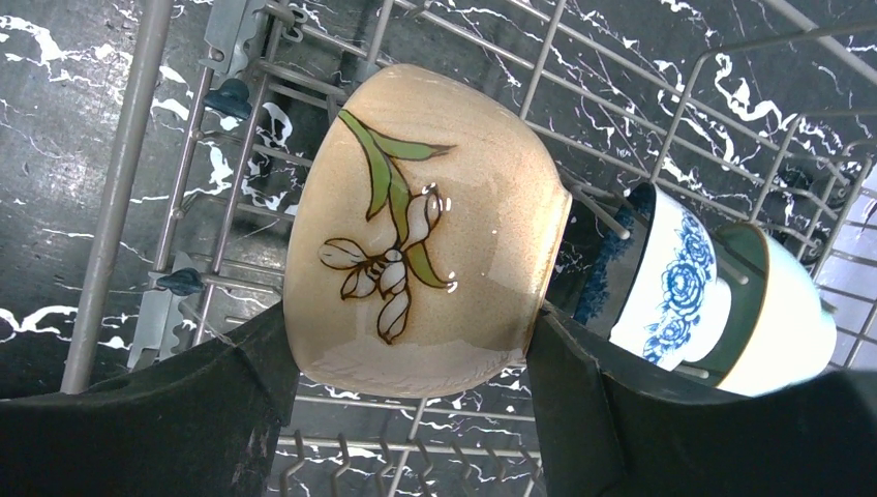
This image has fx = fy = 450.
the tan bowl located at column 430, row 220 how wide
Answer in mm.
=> Approx. 69 millimetres
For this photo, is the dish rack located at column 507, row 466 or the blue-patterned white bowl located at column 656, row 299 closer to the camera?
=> The blue-patterned white bowl
